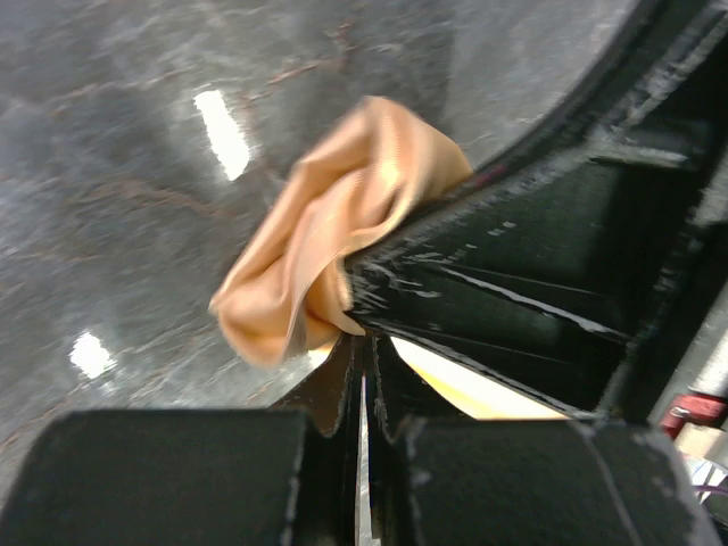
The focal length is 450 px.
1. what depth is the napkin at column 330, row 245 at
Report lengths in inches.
The camera is separated from the napkin at column 330, row 245 by 4.7 in.
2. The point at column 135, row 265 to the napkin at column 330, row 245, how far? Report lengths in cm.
A string stretched from the point at column 135, row 265 to the napkin at column 330, row 245 would measure 5.0 cm.
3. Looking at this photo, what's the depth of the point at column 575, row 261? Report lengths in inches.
From the lens, the point at column 575, row 261 is about 4.0 in away.
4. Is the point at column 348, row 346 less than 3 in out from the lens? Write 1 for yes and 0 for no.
0
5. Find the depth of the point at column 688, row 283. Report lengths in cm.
The estimated depth of the point at column 688, row 283 from the camera is 8.4 cm.
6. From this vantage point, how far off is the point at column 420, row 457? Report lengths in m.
The depth of the point at column 420, row 457 is 0.032 m.
